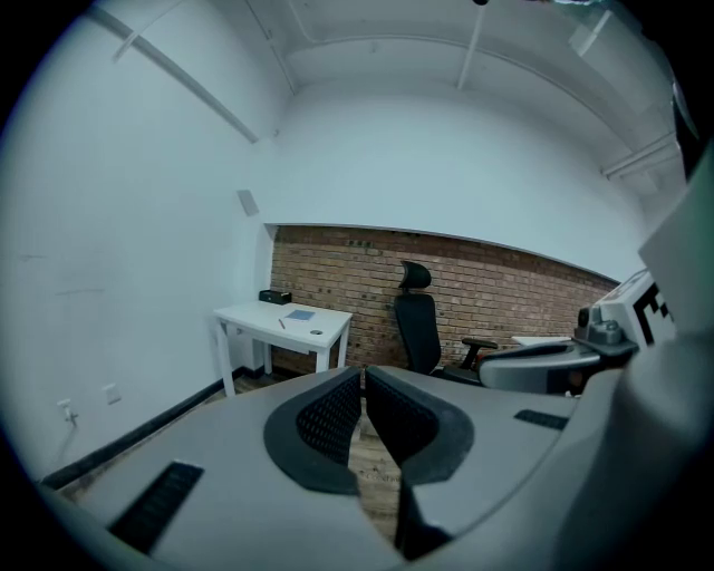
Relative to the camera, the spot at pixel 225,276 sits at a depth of 43.7 inches.
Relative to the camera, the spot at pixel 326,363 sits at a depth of 31.4 inches.
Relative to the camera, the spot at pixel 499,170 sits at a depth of 37.8 inches.
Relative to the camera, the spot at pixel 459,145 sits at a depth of 39.3 inches.
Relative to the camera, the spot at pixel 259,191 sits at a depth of 48.0 inches.
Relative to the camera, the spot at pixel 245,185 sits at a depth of 44.2 inches.
